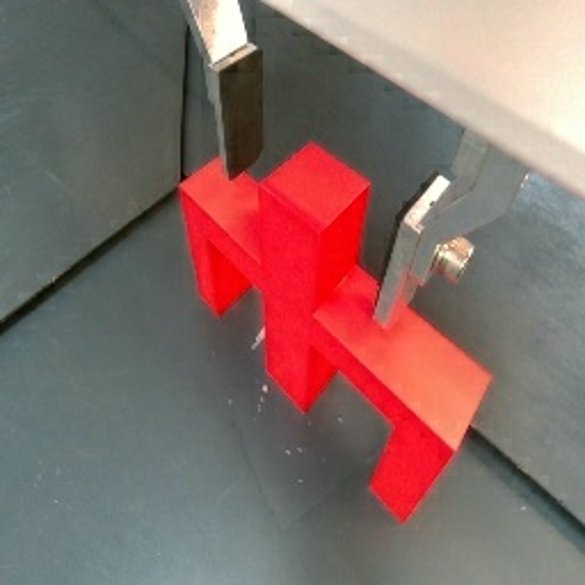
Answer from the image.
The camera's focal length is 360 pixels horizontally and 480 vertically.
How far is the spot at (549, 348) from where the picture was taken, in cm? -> 17.4 cm or so.
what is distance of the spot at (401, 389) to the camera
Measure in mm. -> The spot at (401, 389) sits about 130 mm away.
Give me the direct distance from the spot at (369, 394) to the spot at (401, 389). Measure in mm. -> Estimated: 16 mm.
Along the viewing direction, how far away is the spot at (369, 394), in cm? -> I'd estimate 14.2 cm.
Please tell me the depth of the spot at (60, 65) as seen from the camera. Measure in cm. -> 23.5 cm, roughly.
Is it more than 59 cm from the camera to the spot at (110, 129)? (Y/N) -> N.
